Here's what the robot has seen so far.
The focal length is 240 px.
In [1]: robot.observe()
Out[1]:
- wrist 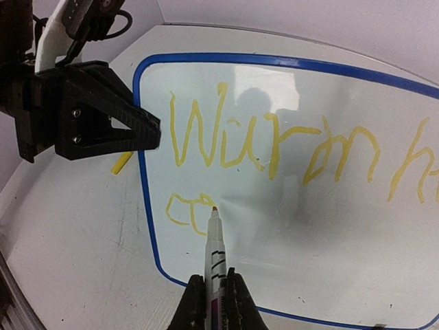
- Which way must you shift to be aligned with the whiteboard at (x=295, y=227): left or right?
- Right
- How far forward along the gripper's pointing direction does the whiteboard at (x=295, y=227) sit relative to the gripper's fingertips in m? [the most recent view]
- Approximately 0.052 metres
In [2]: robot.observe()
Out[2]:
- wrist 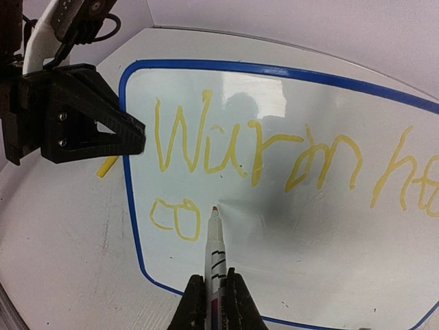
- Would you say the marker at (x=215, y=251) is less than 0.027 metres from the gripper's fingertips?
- Yes
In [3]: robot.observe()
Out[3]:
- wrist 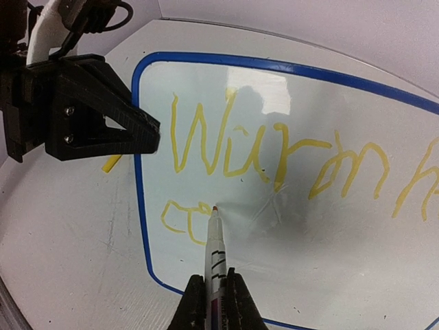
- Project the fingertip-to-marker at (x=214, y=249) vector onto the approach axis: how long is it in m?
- Approximately 0.017 metres
